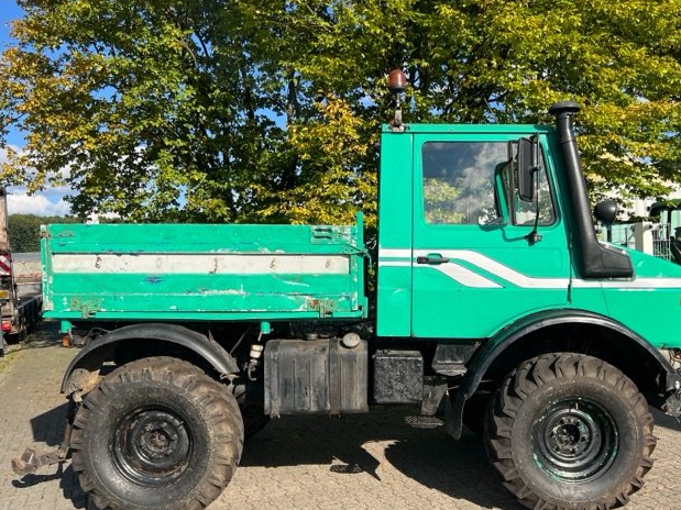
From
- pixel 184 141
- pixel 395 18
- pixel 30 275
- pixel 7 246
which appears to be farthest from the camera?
pixel 30 275

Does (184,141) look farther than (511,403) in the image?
Yes

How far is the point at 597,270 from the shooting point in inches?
157

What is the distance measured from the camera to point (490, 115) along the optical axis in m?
9.09

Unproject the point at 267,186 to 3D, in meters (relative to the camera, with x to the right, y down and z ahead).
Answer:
(-1.18, -1.12, 10.14)

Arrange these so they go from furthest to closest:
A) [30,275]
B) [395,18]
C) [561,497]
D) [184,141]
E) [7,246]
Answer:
1. [30,275]
2. [7,246]
3. [184,141]
4. [395,18]
5. [561,497]

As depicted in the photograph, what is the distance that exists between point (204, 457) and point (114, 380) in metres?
0.78

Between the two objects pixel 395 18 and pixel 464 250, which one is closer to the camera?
pixel 464 250

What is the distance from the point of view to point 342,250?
164 inches

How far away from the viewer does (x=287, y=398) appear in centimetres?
419

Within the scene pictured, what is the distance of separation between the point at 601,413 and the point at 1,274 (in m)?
12.5

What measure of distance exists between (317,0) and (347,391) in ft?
21.0

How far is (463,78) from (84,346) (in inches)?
256

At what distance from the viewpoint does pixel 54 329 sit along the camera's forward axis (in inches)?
608

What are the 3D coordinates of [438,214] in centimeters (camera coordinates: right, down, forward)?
(67, -27, 417)

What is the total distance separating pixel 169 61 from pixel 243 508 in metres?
7.62

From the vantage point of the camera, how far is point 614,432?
3886mm

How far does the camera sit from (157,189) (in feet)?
31.8

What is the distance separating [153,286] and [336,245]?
1264 mm

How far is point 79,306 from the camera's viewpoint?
4.23 m

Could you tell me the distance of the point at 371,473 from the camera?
4847mm

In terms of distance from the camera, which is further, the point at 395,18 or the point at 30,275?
the point at 30,275

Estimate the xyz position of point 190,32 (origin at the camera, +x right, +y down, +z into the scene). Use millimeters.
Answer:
(-2492, -3724, 10569)
